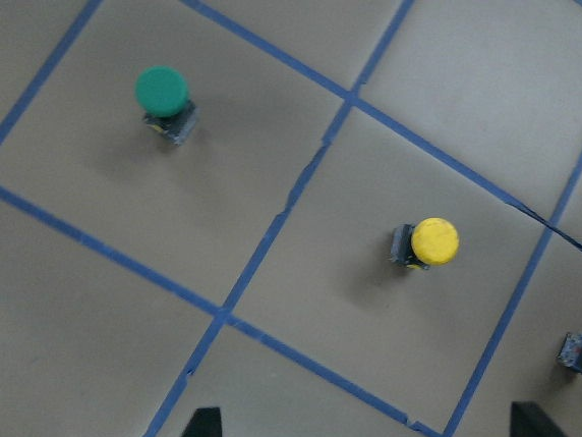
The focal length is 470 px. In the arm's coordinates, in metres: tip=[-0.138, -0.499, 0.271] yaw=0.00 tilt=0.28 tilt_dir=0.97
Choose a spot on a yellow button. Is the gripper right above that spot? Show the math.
Yellow button: pixel (434, 238)
Going straight down, the gripper lands at: (293, 346)
Gap right in the image ≈ 0.106 m
Gap up in the image ≈ 0.086 m
Image right, in the arm's axes = (cos(yaw), sin(yaw)) = (cos(0.00), sin(0.00)) = (1.000, 0.000)
Image up, in the arm's axes = (-sin(yaw), cos(yaw)) = (0.000, 1.000)
Move = gap right × image right + gap up × image up = 0.106 × (1.000, 0.000) + 0.086 × (0.000, 1.000) = (0.106, 0.086) m
New position = tip + move = (-0.138, -0.499) + (0.106, 0.086) = (-0.032, -0.413) m
Length of the move = √(0.106² + 0.086²) = 0.136 m
Lined up (within 0.02 m)? 0.136 ≥ 0.02, so no
